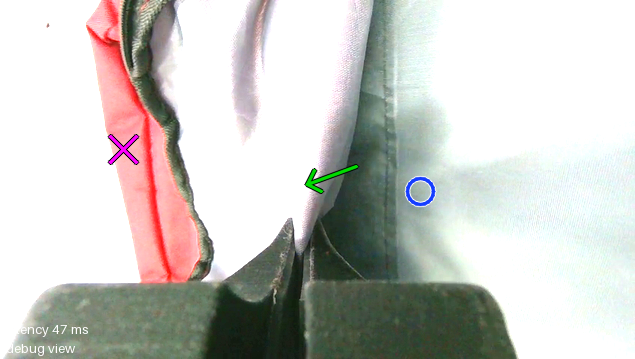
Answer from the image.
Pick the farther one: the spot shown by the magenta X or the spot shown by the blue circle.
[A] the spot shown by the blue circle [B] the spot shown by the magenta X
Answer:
B
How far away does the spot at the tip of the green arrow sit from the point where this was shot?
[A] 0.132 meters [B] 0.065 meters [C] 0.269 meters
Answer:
A
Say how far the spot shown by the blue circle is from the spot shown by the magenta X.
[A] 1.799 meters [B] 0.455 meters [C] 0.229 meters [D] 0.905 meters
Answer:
C
